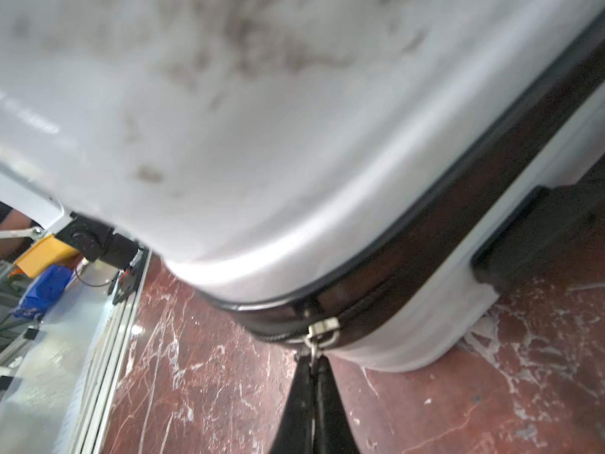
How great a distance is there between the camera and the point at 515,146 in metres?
0.07

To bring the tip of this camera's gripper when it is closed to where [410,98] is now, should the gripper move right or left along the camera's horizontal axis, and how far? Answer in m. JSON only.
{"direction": "right", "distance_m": 0.018}

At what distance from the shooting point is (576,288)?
0.14 m

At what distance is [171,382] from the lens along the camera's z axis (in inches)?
12.64

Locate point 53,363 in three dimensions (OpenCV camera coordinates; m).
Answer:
(-0.549, 0.279, 0.582)

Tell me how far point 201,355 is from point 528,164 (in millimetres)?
345

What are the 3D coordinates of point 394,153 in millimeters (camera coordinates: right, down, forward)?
(20, -15, 54)

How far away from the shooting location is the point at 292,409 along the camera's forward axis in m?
0.07

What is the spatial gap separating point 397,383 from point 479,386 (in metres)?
0.05

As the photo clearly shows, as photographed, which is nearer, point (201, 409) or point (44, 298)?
point (201, 409)

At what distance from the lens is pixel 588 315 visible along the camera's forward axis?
13.6cm

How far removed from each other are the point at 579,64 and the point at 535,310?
0.14 meters

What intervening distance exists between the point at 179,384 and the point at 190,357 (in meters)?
0.03

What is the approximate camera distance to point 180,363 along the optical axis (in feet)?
1.08

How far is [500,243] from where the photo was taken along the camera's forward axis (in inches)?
4.02

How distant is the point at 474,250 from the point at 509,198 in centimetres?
2.3

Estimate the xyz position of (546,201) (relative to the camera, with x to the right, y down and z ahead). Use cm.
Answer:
(9.6, -0.9, 9.6)

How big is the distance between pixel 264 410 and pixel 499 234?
22.3 centimetres

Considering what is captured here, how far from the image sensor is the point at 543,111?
0.203 ft

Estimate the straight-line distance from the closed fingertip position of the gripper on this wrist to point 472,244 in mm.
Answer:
77

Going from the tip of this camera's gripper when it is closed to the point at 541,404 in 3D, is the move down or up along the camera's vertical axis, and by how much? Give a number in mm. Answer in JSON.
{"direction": "down", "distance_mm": 38}

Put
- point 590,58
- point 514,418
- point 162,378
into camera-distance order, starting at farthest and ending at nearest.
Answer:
point 162,378
point 514,418
point 590,58

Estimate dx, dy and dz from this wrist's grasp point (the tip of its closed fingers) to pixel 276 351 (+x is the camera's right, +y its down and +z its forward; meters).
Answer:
(-0.028, 0.062, 0.153)

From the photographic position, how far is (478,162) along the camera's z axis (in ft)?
0.21

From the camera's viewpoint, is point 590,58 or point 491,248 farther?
point 491,248

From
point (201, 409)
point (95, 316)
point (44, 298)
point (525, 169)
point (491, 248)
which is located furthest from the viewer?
point (44, 298)

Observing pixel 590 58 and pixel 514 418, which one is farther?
pixel 514 418
